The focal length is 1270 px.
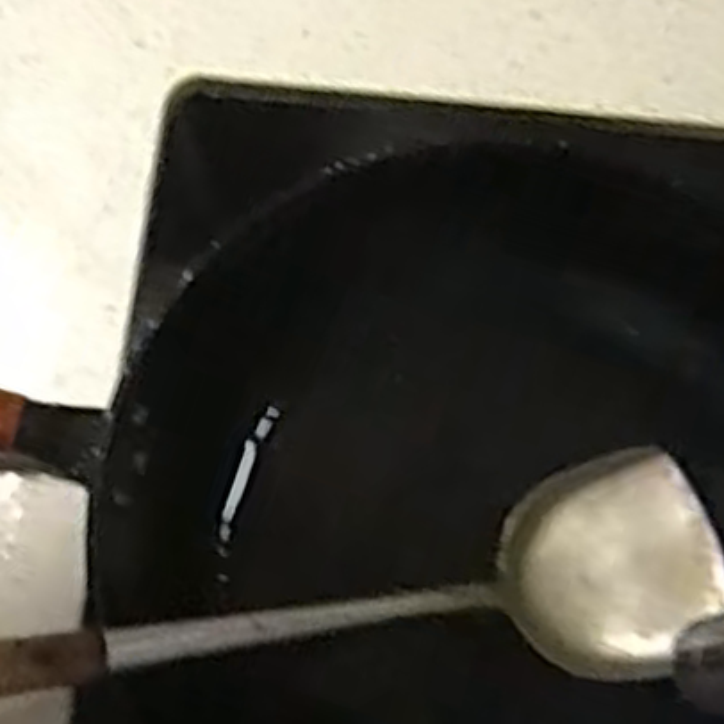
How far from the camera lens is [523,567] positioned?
628 mm

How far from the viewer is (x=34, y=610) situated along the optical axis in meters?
0.53

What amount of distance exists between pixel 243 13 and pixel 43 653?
319mm

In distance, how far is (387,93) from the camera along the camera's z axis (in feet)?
2.01

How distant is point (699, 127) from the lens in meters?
0.61

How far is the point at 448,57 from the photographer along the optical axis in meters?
0.62

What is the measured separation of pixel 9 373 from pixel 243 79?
180mm

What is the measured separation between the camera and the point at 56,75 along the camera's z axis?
0.60 m

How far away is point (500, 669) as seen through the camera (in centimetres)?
59.4

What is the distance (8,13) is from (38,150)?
0.08m

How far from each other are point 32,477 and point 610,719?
0.920 feet

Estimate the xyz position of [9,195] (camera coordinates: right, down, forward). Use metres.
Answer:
(-0.164, -0.078, 0.583)

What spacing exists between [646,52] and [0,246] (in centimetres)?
32.2

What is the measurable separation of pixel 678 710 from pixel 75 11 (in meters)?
0.43

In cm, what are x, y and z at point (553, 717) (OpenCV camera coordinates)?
(8.6, 16.0, 58.4)

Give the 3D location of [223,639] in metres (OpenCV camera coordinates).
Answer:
(-0.057, 0.113, 0.521)

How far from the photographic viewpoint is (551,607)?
621mm

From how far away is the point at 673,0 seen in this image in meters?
0.63
